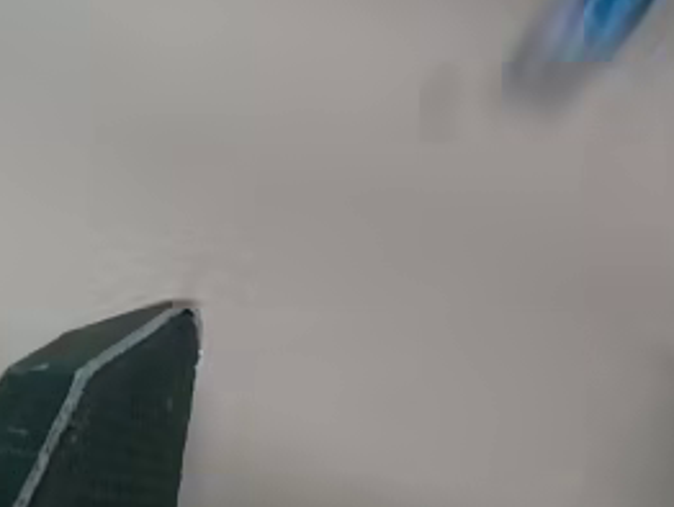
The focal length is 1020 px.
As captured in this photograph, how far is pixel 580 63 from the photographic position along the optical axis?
0.152 m

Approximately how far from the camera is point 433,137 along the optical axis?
145 mm

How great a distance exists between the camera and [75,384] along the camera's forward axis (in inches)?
2.94

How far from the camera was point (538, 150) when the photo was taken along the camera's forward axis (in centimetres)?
14.1

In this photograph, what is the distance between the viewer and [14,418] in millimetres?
72

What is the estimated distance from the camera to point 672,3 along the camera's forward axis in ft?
0.522

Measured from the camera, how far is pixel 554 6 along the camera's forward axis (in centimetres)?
16.1

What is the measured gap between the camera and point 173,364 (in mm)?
96

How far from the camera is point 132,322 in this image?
3.63 inches
